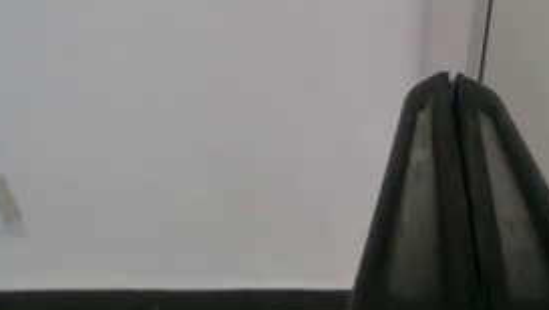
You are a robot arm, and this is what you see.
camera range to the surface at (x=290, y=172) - 74 cm
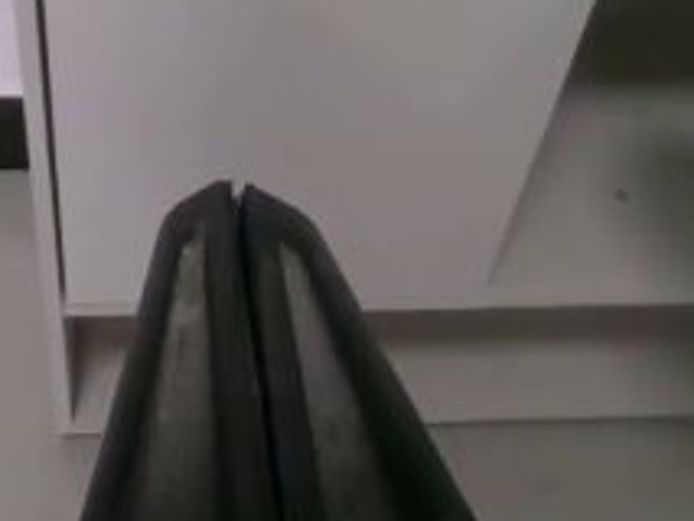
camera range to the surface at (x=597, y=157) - 62 cm
